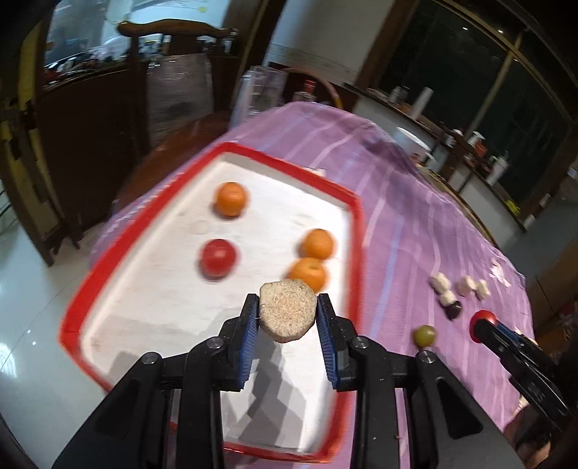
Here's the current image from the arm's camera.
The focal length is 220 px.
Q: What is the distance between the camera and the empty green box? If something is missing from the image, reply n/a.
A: n/a
